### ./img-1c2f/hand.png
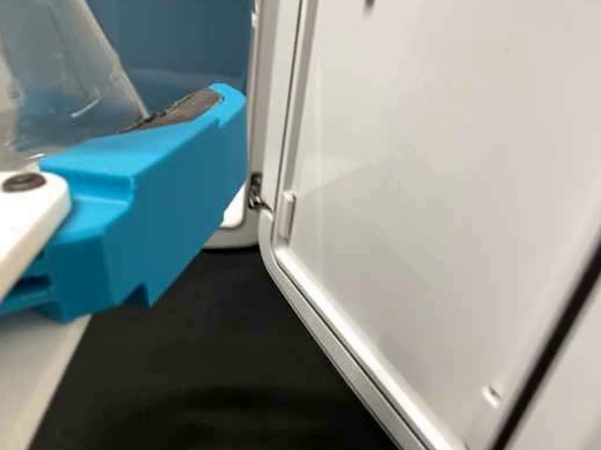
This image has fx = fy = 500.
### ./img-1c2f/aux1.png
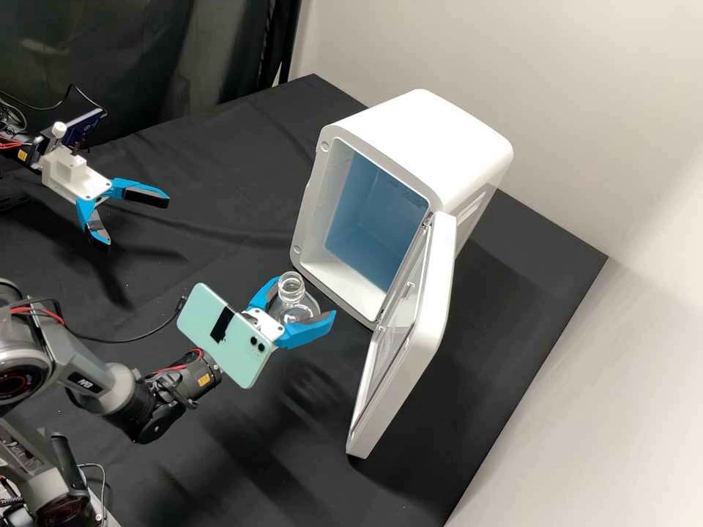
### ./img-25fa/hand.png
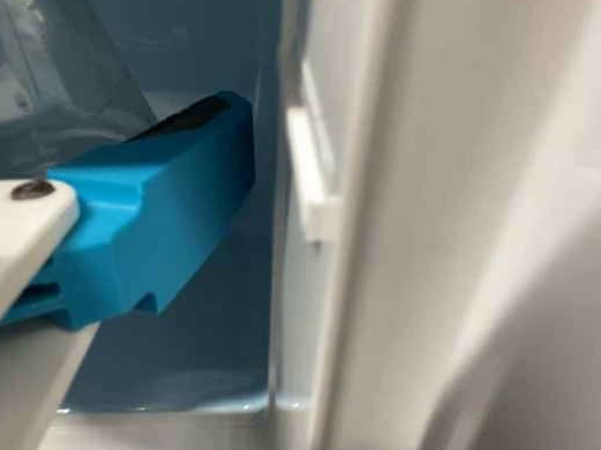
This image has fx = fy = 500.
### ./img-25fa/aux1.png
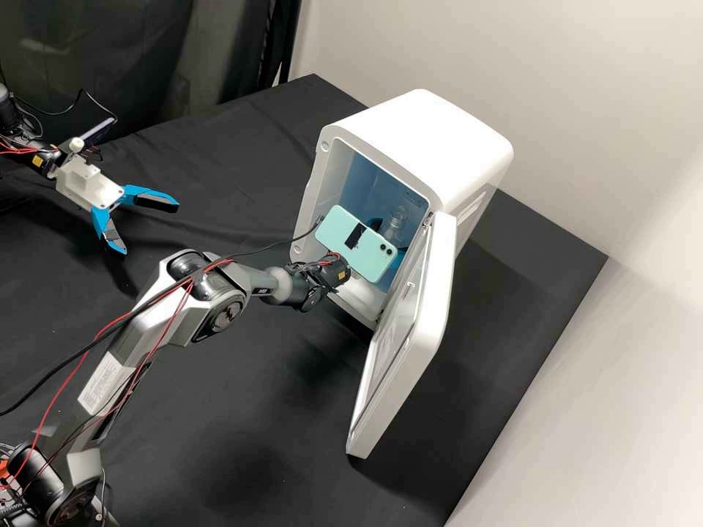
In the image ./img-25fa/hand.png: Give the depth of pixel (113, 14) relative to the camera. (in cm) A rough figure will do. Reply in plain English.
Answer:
Looks like 23 cm.
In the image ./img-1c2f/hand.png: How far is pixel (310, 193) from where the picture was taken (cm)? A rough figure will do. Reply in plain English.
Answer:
Maybe 33 cm.
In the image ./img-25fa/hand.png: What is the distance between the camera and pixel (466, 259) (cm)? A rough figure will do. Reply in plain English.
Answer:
Maybe 6 cm.
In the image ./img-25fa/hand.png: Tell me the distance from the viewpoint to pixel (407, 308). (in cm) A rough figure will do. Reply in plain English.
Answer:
Looks like 7 cm.
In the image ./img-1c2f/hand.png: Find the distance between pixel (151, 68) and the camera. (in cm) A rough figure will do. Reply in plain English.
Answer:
That's 54 cm.
